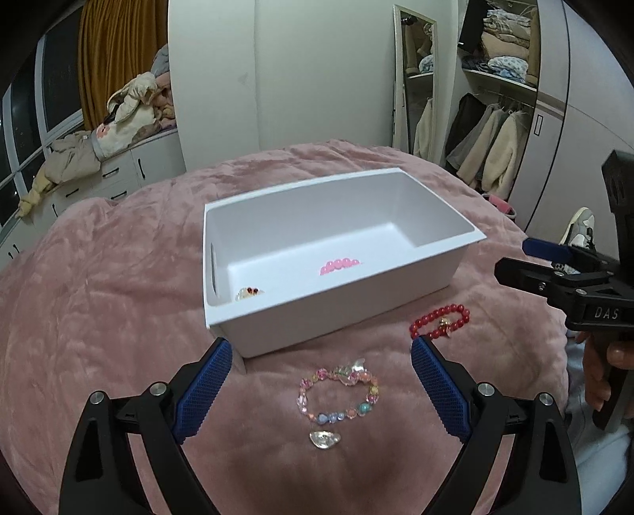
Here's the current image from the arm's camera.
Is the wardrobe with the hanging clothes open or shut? Open
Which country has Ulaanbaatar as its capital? Mongolia
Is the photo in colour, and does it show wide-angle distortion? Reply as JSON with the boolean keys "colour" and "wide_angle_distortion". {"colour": true, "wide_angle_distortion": true}
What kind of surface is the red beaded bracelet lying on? A soft pink blanket
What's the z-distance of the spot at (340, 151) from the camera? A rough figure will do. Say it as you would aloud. sixty centimetres
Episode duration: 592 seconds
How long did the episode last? 592 seconds
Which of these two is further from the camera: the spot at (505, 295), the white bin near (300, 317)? the spot at (505, 295)
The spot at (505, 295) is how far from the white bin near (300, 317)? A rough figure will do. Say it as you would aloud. twenty-nine centimetres
